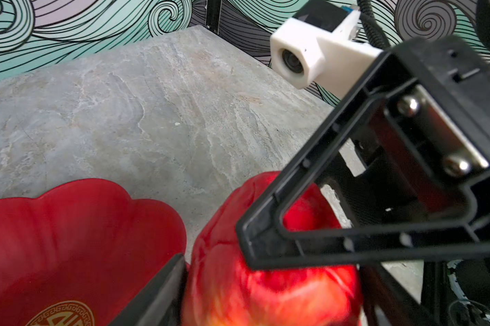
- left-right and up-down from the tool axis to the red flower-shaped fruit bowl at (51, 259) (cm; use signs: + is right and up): (-22.9, -13.2)
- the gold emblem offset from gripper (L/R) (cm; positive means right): -19.1
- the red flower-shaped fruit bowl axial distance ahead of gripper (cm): 10.1
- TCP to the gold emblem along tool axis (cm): 6.4
